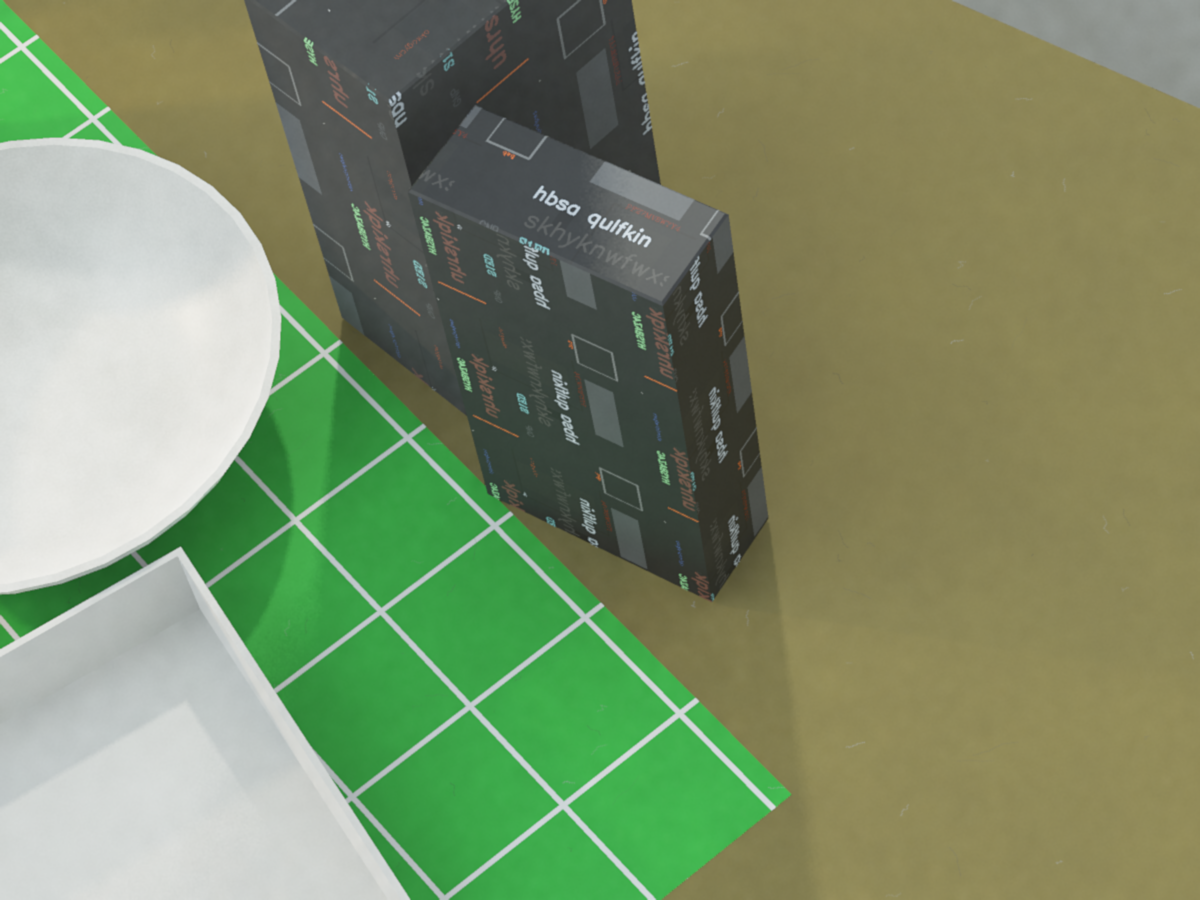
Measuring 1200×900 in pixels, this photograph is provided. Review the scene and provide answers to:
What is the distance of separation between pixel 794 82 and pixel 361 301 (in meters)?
0.181

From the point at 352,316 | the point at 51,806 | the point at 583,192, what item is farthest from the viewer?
the point at 352,316

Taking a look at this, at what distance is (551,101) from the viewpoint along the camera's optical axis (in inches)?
40.62

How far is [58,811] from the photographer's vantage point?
3.424 ft

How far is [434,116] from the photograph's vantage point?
988 millimetres

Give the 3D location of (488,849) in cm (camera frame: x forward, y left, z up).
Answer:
(102.3, 3.5, -12.4)

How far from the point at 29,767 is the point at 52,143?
0.224 metres

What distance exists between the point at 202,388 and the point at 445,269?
167mm

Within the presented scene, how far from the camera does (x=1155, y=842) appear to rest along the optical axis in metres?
0.999

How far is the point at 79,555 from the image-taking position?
1081 mm

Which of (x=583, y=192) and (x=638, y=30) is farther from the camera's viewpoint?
(x=638, y=30)

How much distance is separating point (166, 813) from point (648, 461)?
191 mm

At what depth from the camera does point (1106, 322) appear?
3.621 ft

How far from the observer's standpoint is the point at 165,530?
3.471 feet

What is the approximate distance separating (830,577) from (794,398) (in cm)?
7.1

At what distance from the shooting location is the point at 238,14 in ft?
4.004

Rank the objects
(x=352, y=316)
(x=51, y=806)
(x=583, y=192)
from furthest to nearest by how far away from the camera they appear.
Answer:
(x=352, y=316), (x=51, y=806), (x=583, y=192)

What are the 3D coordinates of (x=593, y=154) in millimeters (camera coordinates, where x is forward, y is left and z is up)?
(1068, 2, 96)

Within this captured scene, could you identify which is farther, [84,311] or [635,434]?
[84,311]

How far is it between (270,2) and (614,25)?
0.365 feet

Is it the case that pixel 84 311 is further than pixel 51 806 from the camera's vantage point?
Yes

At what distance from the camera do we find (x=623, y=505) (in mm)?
1040

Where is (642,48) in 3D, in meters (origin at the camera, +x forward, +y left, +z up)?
(1.190, -0.015, 0.145)
